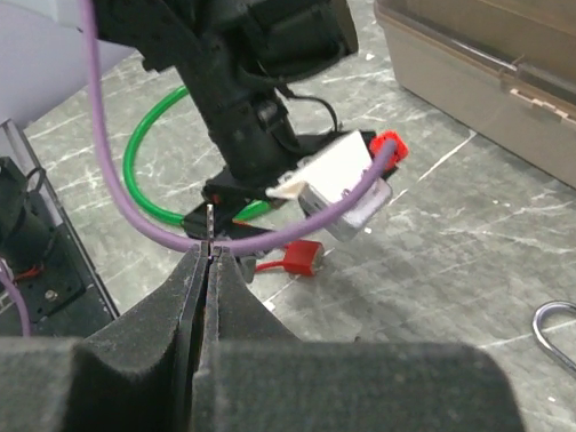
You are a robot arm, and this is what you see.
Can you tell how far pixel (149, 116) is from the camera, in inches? 26.5 inches
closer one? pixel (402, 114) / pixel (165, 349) pixel (165, 349)
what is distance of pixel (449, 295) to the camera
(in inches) 18.1 inches
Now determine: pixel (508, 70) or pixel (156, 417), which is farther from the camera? pixel (508, 70)
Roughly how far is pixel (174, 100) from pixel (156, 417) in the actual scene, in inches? 26.7 inches
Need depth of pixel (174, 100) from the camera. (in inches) 27.0 inches
